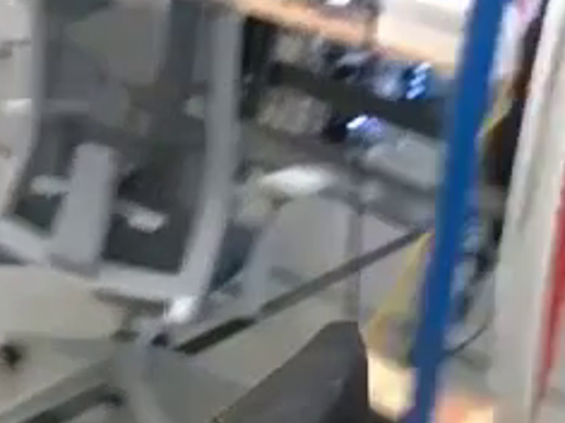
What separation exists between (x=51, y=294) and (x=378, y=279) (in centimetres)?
117.5

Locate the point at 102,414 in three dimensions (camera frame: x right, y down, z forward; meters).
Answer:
(-0.423, 0.494, 1.997)

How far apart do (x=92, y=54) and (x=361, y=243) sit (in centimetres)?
181.7

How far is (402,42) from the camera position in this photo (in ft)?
7.370

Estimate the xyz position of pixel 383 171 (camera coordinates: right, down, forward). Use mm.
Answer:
(441, -170, 3334)

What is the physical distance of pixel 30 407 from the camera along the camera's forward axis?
6.428ft

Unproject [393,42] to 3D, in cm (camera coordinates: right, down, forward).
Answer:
(32.4, -49.0, 224.7)

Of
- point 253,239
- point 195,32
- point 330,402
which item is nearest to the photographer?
point 330,402

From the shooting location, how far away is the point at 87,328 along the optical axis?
2.305 metres

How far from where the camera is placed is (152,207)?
65.70 inches

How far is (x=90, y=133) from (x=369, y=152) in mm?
1833

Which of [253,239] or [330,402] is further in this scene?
[253,239]

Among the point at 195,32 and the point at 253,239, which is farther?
the point at 253,239

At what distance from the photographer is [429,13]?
7.313 ft

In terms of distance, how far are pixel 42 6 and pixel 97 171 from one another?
34.3 cm

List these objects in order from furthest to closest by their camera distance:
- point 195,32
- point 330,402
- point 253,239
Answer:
point 253,239
point 195,32
point 330,402

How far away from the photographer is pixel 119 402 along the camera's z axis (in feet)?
6.757

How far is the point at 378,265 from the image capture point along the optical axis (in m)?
3.165

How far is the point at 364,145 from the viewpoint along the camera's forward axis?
3379 millimetres

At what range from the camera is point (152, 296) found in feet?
5.482

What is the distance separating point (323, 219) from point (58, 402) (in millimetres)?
1677

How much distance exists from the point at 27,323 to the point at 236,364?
0.603 m
